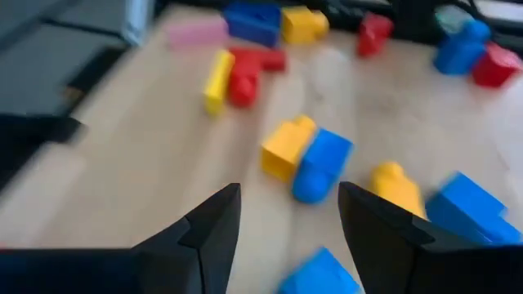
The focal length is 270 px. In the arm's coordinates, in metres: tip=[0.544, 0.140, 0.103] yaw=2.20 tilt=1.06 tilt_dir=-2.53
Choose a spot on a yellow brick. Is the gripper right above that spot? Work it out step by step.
Yellow brick: at (393, 186)
Going straight down, the gripper lands at: (274, 267)
Offset right in the image ≈ 0.087 m
Offset up in the image ≈ 0.048 m
Image right, in the arm's axes = (cos(yaw), sin(yaw)) = (cos(2.20), sin(2.20)) = (-0.589, 0.808)
Image up, in the arm's axes = (-sin(yaw), cos(yaw)) = (-0.808, -0.589)
Move = offset right · image right + offset up · image up = 0.087 · (-0.589, 0.808) + 0.048 · (-0.808, -0.589) = (-0.090, 0.042) m
New position = tip + move = (0.544, 0.140) + (-0.090, 0.042) = (0.454, 0.182) m
Distance to move = √((-0.090)² + 0.042²) = 0.099 m
Lined up (within 0.02 m)? 0.099 ≥ 0.02, so no
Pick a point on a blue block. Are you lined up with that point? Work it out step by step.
Blue block: at (322, 163)
Going straight down, the gripper lands at: (274, 267)
Offset right in the image ≈ 0.036 m
Offset up in the image ≈ 0.067 m
Image right, in the arm's axes = (cos(yaw), sin(yaw)) = (cos(2.20), sin(2.20)) = (-0.589, 0.808)
Image up, in the arm's axes = (-sin(yaw), cos(yaw)) = (-0.808, -0.589)
Move = offset right · image right + offset up · image up = 0.036 · (-0.589, 0.808) + 0.067 · (-0.808, -0.589) = (-0.075, -0.010) m
New position = tip + move = (0.544, 0.140) + (-0.075, -0.010) = (0.469, 0.130) m
Distance to move = √((-0.075)² + (-0.010)²) = 0.076 m
Lined up (within 0.02 m)? 0.076 ≥ 0.02, so no
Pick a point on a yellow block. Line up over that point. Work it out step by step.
Yellow block: at (218, 77)
Going straight down, the gripper lands at: (274, 267)
Offset right in the image ≈ -0.054 m
Offset up in the image ≈ 0.168 m
Image right, in the arm's axes = (cos(yaw), sin(yaw)) = (cos(2.20), sin(2.20)) = (-0.589, 0.808)
Image up, in the arm's axes = (-sin(yaw), cos(yaw)) = (-0.808, -0.589)
Move = offset right · image right + offset up · image up = -0.054 · (-0.589, 0.808) + 0.168 · (-0.808, -0.589) = (-0.104, -0.143) m
New position = tip + move = (0.544, 0.140) + (-0.104, -0.143) = (0.440, -0.003) m
Distance to move = √((-0.104)² + (-0.143)²) = 0.177 m
Lined up already (within 0.02 m)? 0.177 ≥ 0.02, so no
